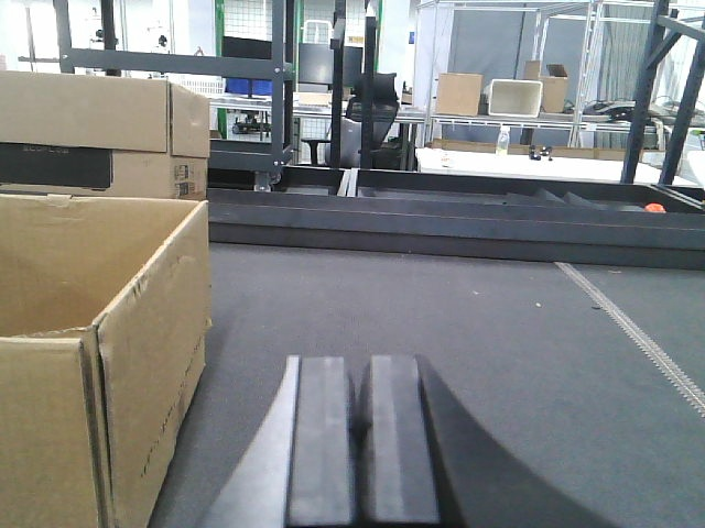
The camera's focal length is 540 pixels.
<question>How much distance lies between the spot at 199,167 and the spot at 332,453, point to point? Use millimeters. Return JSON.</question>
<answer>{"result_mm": 1200}</answer>
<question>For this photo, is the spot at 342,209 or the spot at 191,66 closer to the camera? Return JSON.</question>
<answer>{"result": "spot at 342,209"}</answer>
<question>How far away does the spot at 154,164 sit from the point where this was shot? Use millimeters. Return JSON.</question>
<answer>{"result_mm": 1032}</answer>
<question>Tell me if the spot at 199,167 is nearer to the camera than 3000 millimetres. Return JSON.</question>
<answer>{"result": true}</answer>
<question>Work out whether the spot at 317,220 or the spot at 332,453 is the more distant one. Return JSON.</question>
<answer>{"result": "spot at 317,220"}</answer>
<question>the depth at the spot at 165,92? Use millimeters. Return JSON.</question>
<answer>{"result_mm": 993}</answer>
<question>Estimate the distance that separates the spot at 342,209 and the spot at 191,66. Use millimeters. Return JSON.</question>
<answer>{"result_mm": 831}</answer>
